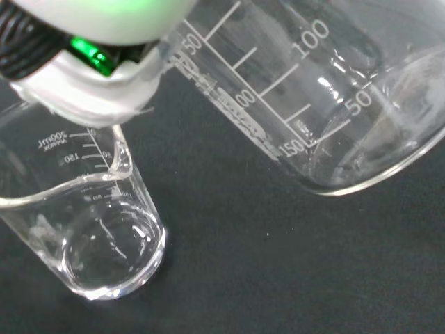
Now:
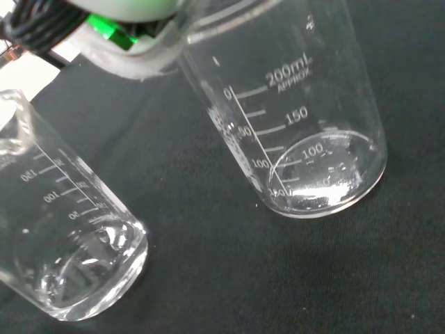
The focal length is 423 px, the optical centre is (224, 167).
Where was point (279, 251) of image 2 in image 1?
[288, 286]
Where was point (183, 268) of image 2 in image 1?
[200, 276]
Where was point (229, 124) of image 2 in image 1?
moved
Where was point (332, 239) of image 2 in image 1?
[334, 289]
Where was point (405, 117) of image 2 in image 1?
[404, 193]
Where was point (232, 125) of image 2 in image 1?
moved
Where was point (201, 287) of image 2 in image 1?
[218, 299]
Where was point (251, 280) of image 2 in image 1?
[262, 306]
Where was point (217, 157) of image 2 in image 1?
[234, 168]
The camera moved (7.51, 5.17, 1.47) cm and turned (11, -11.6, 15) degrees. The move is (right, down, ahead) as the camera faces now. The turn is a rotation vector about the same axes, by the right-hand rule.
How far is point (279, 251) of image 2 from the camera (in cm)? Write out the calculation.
In image 1: (288, 286)
Lens distortion: small
Without the rotation = (288, 286) rotated by (-11, 11.6, -15) degrees = (433, 354)
Parallax in x = 433 − 279 = 154 px
Pixels from centre = 433 − 224 = 209 px
Depth = (focal length × move right − pixels from centre × move ahead) ÷ parallax = (423 × 7.51 − 209 × 1.47) ÷ 154 = (3176.73 − 307.23) ÷ 154 = 2869.5 ÷ 154 = 18.6 cm
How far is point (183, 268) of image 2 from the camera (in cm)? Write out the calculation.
In image 1: (200, 276)
Lens distortion: small
Without the rotation = (200, 276) rotated by (-11, 11.6, -15) degrees = (330, 361)
Parallax in x = 330 − 183 = 147 px
Pixels from centre = 330 − 224 = 106 px
Depth = (focal length × move right − pixels from centre × move ahead) ÷ parallax = (423 × 7.51 − 106 × 1.47) ÷ 147 = (3176.73 − 155.82) ÷ 147 = 3020.91 ÷ 147 = 20.6 cm
